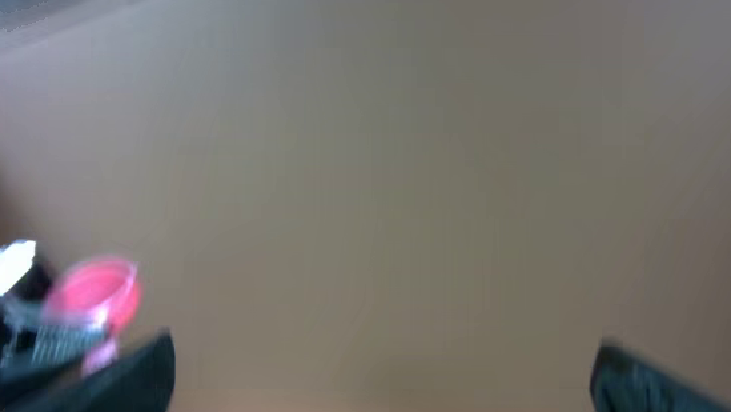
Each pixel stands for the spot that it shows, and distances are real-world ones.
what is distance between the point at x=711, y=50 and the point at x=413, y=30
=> Approximately 315mm.
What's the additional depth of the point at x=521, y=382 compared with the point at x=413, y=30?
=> The point at x=521, y=382 sits 99mm further back.
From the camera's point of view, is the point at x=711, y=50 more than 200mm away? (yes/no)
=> Yes
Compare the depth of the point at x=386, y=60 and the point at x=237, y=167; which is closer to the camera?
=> The point at x=386, y=60 is closer.
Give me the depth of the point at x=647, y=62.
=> It's about 441mm away.
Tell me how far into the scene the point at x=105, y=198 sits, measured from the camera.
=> It's 792mm away.
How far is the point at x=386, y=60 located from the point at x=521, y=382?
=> It's about 483mm.
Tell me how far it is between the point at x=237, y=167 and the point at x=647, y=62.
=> roughly 555mm
